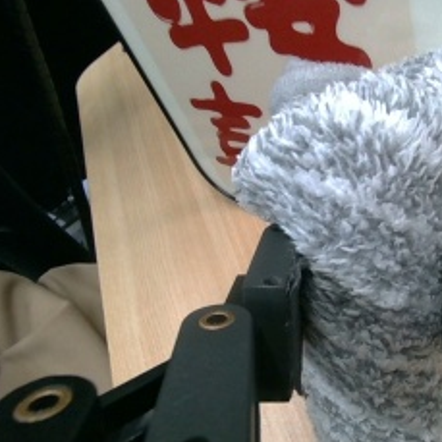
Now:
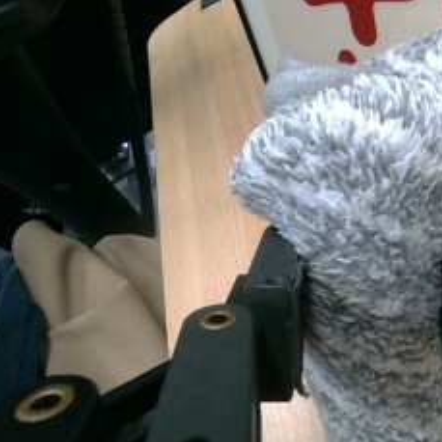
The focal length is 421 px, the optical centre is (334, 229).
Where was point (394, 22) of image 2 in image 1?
[244, 61]
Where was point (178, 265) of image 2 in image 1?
[114, 281]
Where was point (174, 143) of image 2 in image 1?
[105, 175]
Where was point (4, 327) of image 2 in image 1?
out of view
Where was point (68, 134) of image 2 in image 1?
[3, 177]
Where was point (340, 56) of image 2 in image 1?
[215, 89]
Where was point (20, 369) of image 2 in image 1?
out of view
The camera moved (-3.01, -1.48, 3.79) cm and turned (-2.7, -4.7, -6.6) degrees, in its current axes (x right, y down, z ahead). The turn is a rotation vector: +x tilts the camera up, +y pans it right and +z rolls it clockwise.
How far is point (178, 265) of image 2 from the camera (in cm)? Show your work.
In image 1: (114, 281)
Lens distortion: small
With the camera's turn undone = (114, 281) rotated by (2.7, 4.7, 6.6) degrees = (154, 237)
Disparity in y = 237 - 265 = -28 px
Pixels from centre = 237 - 229 = 8 px
Depth = (focal length * move down - pixels from centre * move ahead) / disparity = (421 * (-1.48) - 8 * 3.79) / (-28) = (-623.08 - 30.32) / (-28) = -653.4 / (-28) = 23.3 cm
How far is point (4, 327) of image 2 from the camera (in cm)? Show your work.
In image 1: out of view, so can't triangulate
Depth ~ 21.2 cm
